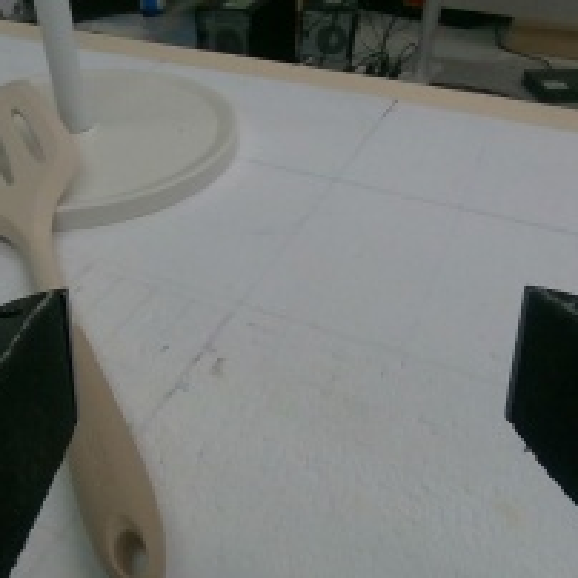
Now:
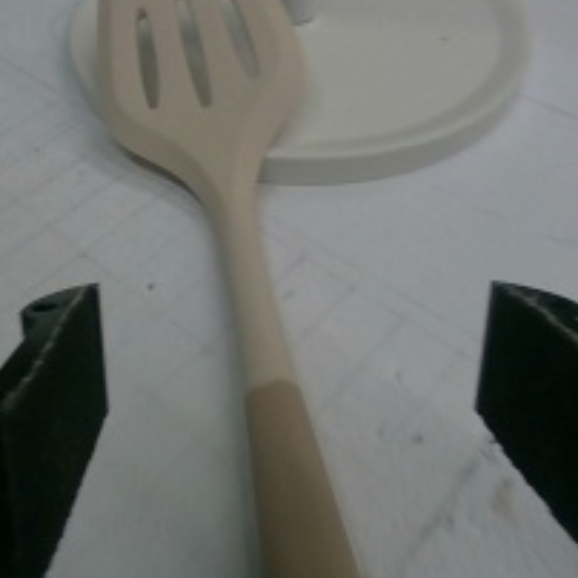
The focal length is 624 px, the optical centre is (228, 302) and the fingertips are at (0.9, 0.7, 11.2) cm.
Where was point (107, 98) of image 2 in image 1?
out of view
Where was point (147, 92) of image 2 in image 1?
out of view
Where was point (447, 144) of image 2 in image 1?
[183, 188]
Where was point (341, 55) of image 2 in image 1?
[108, 147]
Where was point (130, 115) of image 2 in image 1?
out of view
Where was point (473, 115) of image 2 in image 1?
[199, 168]
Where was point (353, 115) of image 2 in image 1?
[116, 179]
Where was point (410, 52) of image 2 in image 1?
[156, 140]
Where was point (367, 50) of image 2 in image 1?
[126, 142]
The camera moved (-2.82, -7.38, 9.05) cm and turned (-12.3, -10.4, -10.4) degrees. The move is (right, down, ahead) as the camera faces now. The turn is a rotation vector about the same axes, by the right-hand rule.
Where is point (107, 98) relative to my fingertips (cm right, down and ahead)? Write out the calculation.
In image 1: out of view, so can't triangulate
Estimated depth ≈ 23.7 cm
Right of the camera = (x - centre x) · depth / focal length = (107 - 228) · 23.7 / 624 = -4.6 cm
Down from the camera = (y - centre y) · depth / focal length = (98 - 302) · 23.7 / 624 = -7.7 cm
Offset = (right, down, depth) - fingertips = (-4.6, -7.7, 23.7) - (0.9, 0.7, 11.2) = (-5.5, -8.4, 12.5) cm
Would closing now pinch that exact spot? no
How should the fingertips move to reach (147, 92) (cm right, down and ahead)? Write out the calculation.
In image 1: out of view, so can't triangulate
Estimated depth ≈ 23.7 cm
Right of the camera = (x - centre x) · depth / focal length = (147 - 228) · 23.7 / 624 = -3.1 cm
Down from the camera = (y - centre y) · depth / focal length = (92 - 302) · 23.7 / 624 = -8.0 cm
Offset = (right, down, depth) - fingertips = (-3.1, -8.0, 23.7) - (0.9, 0.7, 11.2) = (-4.0, -8.7, 12.5) cm
Would closing now pinch that exact spot? no
